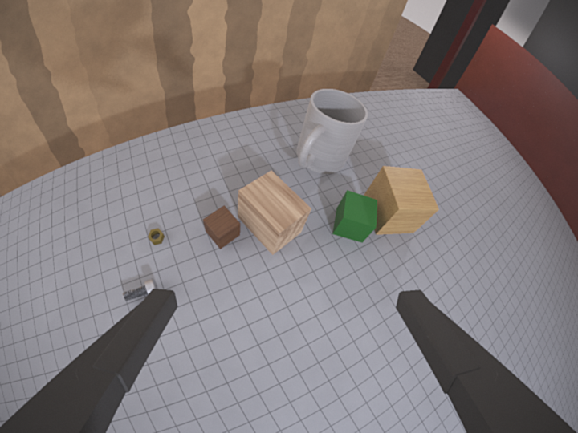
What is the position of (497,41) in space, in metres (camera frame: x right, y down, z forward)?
(0.588, -0.495, 0.480)

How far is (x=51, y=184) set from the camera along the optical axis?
11.11 inches

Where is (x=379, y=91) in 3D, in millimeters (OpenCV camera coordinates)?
(199, -276, 528)

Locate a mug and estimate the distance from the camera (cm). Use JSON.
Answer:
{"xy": [332, 131], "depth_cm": 30.3}

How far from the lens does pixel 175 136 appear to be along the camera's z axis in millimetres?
360

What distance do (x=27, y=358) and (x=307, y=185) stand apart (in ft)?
1.37

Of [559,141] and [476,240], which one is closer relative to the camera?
[476,240]

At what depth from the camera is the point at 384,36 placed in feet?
2.63

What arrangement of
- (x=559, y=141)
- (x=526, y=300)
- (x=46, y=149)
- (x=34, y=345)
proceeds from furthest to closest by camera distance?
(x=46, y=149)
(x=559, y=141)
(x=526, y=300)
(x=34, y=345)

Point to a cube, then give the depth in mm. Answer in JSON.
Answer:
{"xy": [356, 216], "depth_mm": 290}

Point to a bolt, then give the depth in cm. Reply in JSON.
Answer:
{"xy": [140, 290], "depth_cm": 23.2}

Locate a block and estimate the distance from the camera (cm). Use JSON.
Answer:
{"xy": [272, 211], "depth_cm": 26.0}

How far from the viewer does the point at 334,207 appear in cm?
34.1

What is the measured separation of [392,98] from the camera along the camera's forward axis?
0.53 meters

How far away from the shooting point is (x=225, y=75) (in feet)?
2.27

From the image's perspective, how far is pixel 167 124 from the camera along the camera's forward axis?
731 mm

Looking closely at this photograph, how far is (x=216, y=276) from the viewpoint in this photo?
270mm

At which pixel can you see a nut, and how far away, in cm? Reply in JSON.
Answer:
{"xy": [153, 233], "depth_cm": 27.6}

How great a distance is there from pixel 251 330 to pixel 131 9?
0.67m

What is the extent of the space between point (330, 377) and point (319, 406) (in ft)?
0.11

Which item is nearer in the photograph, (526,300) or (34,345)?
(34,345)

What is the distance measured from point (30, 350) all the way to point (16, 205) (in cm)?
21.6
